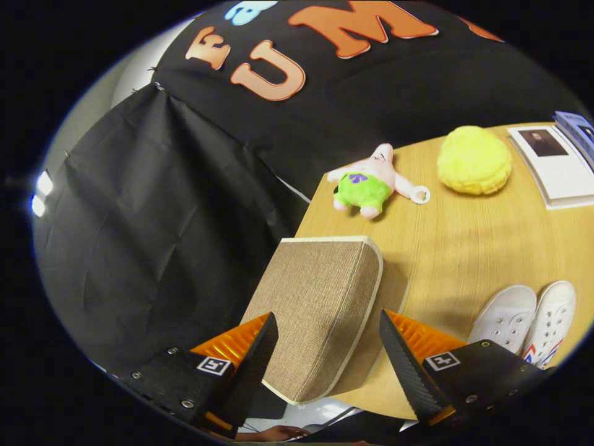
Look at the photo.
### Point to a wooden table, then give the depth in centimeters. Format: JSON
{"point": [470, 248], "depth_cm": 26.4}

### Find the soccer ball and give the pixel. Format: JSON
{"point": null}

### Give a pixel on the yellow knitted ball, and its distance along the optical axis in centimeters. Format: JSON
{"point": [474, 160], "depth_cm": 25.3}

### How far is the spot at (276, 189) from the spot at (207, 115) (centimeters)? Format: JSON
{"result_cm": 64.9}

